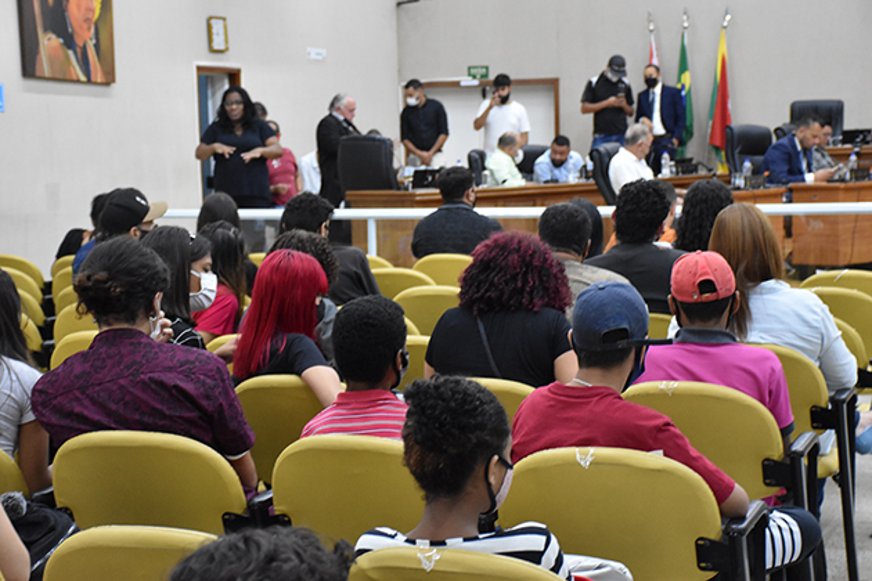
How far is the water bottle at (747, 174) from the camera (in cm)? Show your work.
Edges: (747, 157), (746, 188)
True span ~ 23.6 cm
Span in pixels = sqrt((747 - 746)**2 + (188 - 157)**2) = 31 px
Focal length ~ 910 px
Distance = focal length * true span / span in pixels = 910 * 23.6 / 31 = 692.8 cm
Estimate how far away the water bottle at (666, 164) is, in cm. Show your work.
Edges: (666, 150), (664, 177)
True span ~ 24.2 cm
Span in pixels = sqrt((666 - 664)**2 + (177 - 150)**2) = 27 px
Distance = focal length * true span / span in pixels = 910 * 24.2 / 27 = 815.6 cm
